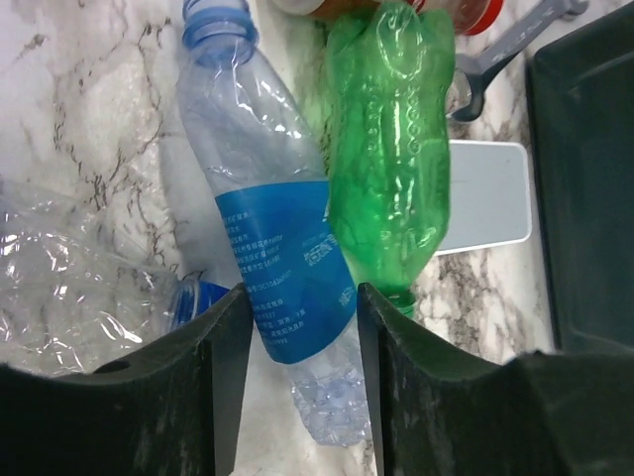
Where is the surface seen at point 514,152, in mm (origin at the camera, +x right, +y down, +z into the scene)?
(135, -61, 267)

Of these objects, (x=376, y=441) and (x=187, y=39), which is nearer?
(x=376, y=441)

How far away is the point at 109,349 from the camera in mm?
166

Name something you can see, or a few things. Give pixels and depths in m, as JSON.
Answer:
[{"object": "blue-labelled bottle", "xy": [282, 258], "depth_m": 0.136}, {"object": "green bottle", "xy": [391, 149], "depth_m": 0.178}]

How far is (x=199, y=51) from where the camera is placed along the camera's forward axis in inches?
5.89

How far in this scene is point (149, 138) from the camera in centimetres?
17.5

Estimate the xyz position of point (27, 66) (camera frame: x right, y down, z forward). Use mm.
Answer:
(-117, -69, 153)

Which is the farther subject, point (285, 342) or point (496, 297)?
point (496, 297)

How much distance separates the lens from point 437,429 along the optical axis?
55 mm

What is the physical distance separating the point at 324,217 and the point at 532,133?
243mm

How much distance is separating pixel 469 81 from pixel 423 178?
132mm

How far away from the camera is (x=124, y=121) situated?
0.558ft

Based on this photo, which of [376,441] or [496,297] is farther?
[496,297]

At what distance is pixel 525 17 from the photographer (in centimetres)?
30.4

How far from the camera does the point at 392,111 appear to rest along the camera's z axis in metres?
0.17

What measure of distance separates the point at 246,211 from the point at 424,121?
96mm

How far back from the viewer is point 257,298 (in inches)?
5.38
